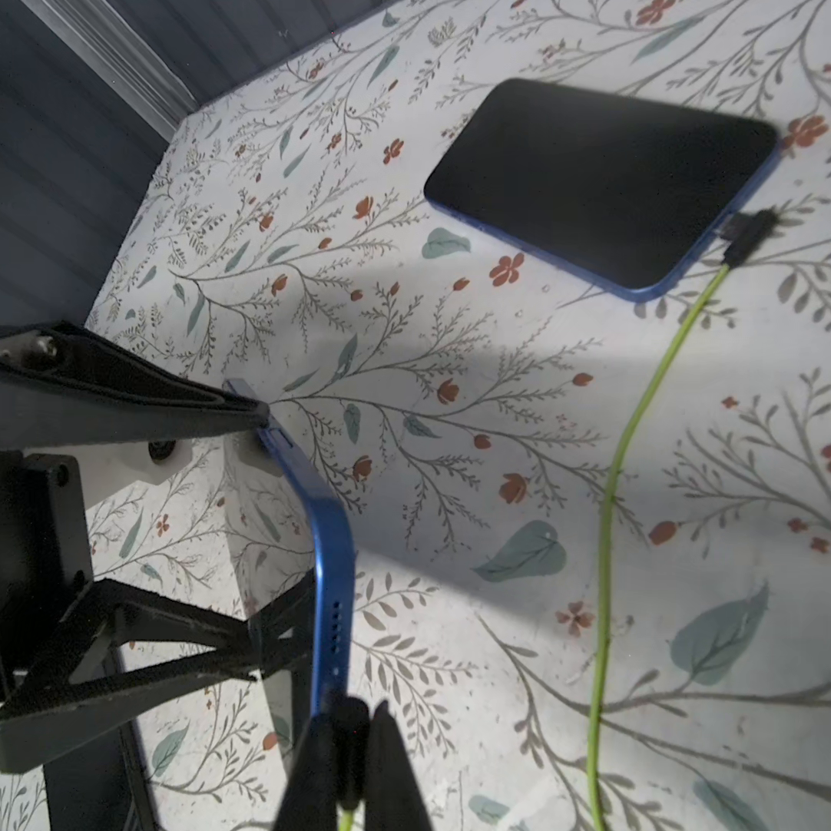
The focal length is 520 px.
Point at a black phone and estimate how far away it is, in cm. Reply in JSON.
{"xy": [608, 180], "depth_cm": 21.5}
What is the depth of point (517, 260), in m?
0.24
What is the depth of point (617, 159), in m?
0.22
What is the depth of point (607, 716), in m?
0.16
